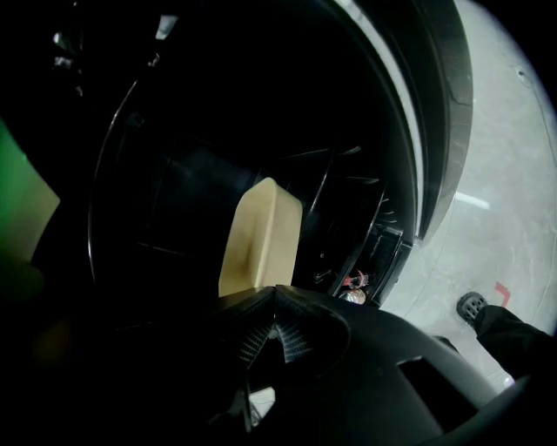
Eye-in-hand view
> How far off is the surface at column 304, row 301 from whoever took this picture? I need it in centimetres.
~7.5 cm.
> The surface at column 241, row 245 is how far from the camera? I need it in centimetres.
~17.5 cm.
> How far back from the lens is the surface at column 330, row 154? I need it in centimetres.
~14.2 cm.
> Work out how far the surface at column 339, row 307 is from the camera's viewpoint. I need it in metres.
~0.062 m.
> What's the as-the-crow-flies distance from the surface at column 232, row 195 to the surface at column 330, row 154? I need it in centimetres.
~25.7 cm.
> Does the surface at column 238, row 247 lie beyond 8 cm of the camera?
Yes.
